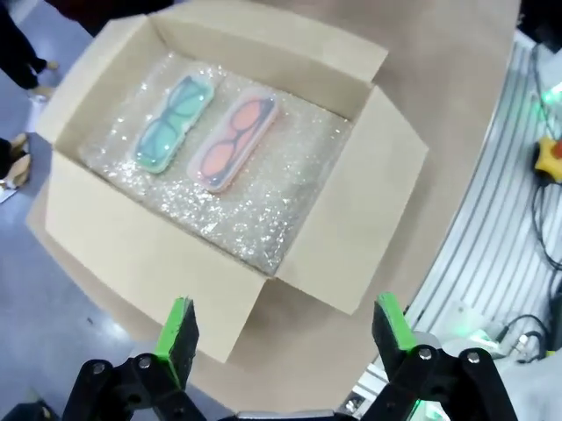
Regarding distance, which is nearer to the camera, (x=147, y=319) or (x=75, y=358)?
(x=147, y=319)

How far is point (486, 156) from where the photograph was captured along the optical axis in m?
0.586

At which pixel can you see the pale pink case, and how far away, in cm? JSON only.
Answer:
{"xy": [235, 141], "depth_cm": 44.0}

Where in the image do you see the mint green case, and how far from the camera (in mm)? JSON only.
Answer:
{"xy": [171, 123], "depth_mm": 426}

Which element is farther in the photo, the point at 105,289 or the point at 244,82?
the point at 244,82

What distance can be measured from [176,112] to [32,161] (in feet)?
5.509

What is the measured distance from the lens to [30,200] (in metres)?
1.378

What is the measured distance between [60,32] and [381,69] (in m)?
2.443

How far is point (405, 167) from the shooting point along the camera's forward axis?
34.6cm

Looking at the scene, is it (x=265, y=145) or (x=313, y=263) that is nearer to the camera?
(x=313, y=263)

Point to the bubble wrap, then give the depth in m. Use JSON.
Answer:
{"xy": [264, 206], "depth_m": 0.426}

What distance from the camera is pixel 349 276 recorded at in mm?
311

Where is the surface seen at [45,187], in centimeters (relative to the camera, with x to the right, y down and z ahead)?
(-42.7, -6.9, 44.3)

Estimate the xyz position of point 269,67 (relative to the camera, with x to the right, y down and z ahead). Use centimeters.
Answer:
(-2.6, -22.7, 41.5)

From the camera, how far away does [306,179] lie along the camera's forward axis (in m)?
0.431

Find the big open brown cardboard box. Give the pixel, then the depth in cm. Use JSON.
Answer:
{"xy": [115, 250], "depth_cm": 34.7}

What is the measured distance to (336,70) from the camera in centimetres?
37.0

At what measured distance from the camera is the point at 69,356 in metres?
1.233

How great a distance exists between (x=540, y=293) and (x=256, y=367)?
60.8 centimetres

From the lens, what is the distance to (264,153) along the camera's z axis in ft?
1.443

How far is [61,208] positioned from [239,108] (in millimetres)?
296
